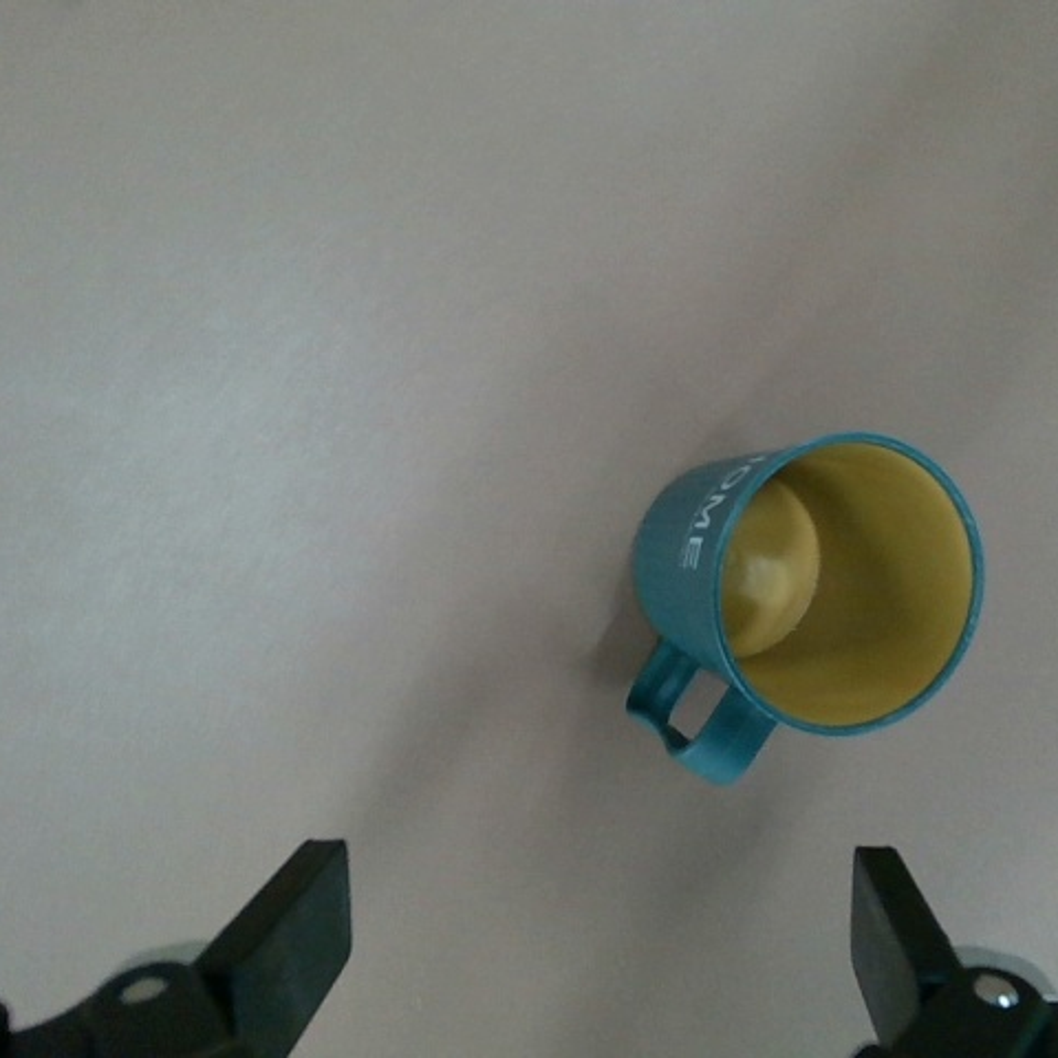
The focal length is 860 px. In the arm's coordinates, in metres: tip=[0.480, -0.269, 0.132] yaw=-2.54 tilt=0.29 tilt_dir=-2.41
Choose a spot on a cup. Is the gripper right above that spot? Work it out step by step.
Cup: at (810, 574)
Where the gripper would land: (516, 698)
Error right in the picture ≈ 0.113 m
Error up in the picture ≈ 0.039 m
Picture right, in the arm's axes = (cos(yaw), sin(yaw)) = (cos(-2.54), sin(-2.54)) = (-0.824, -0.566)
Picture up, in the arm's axes = (-sin(yaw), cos(yaw)) = (0.566, -0.824)
Move = error right · picture right + error up · picture up = 0.113 · (-0.824, -0.566) + 0.039 · (0.566, -0.824) = (-0.071, -0.096) m
New position = tip + move = (0.480, -0.269) + (-0.071, -0.096) = (0.409, -0.365) m
Distance to move = √((-0.071)² + (-0.096)²) = 0.119 m
Lined up (within 0.02 m)? 0.119 ≥ 0.02, so no
